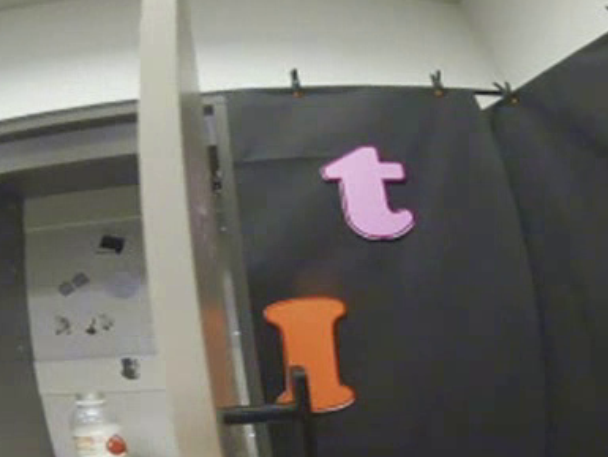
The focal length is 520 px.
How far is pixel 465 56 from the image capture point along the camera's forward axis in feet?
5.995

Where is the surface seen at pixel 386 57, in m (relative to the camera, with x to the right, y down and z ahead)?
(0.304, -0.719, 1.745)

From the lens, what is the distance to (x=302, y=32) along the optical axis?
65.81 inches

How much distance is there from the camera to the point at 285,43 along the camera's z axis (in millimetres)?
1620

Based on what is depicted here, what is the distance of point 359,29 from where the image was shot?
1.767 metres

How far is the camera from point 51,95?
1294 mm

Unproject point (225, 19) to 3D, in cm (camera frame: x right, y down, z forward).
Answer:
(-24.9, -81.2, 156.3)

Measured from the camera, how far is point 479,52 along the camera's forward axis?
1.842m

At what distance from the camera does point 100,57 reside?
1412mm

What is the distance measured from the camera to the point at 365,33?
176.5 cm

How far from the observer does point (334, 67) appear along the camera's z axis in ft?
5.442

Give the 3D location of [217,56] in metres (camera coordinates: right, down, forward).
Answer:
(-0.258, -0.620, 1.482)
